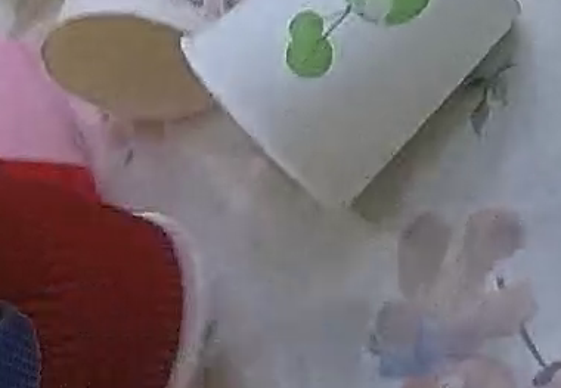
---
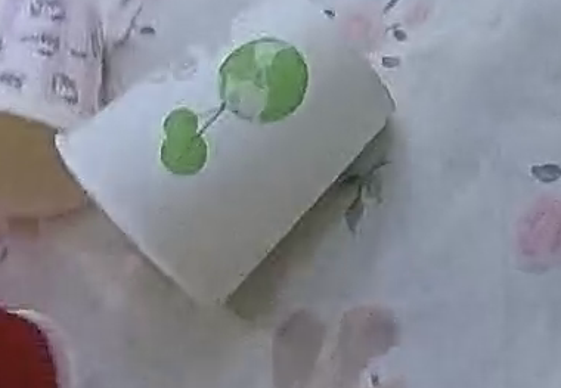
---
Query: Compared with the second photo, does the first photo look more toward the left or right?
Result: left
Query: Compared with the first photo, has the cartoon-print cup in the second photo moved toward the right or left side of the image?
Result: left
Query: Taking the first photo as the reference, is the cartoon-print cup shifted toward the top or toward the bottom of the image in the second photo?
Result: toward the bottom
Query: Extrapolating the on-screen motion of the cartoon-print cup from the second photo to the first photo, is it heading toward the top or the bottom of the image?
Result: the top
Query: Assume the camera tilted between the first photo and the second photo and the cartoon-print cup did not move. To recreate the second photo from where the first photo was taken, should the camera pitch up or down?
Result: up
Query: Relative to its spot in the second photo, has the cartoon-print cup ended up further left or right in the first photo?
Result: right
